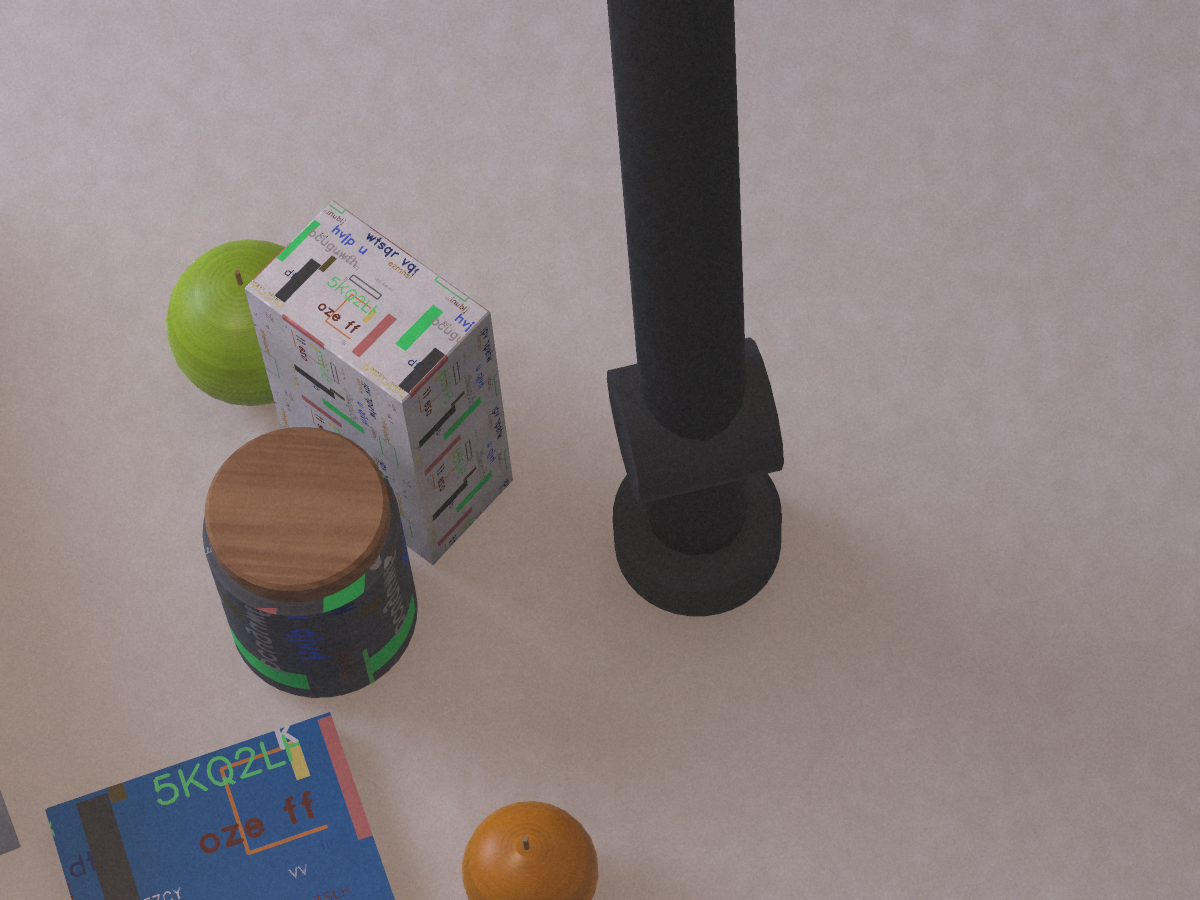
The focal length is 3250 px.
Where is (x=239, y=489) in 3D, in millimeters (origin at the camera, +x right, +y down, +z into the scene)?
(-157, 17, 1416)

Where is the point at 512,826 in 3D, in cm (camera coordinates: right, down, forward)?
(-3.8, 16.2, 140.3)

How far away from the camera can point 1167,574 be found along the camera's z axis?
150.6 centimetres

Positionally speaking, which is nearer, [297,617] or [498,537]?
[297,617]

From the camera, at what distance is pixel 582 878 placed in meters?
1.40

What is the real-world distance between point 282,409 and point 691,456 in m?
0.22

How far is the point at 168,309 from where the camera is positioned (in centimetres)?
153.3

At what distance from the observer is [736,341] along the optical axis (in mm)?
1342

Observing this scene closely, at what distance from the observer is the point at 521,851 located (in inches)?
54.95

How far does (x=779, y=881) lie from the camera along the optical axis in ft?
4.73

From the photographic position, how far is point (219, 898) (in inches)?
56.49

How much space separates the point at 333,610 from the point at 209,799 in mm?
115

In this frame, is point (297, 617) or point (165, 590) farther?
point (165, 590)

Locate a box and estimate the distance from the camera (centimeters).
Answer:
(387, 370), 138.9 centimeters

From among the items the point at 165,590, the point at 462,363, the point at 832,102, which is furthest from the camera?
the point at 832,102

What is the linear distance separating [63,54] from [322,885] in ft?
1.58

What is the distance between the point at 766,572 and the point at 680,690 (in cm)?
6.7

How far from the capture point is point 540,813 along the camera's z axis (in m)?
1.41
